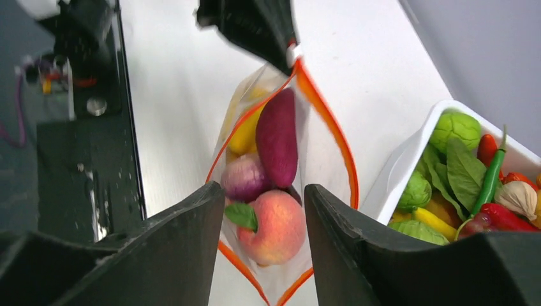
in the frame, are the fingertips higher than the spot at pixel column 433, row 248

yes

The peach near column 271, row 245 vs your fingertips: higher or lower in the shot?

lower

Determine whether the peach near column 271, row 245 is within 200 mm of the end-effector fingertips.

yes

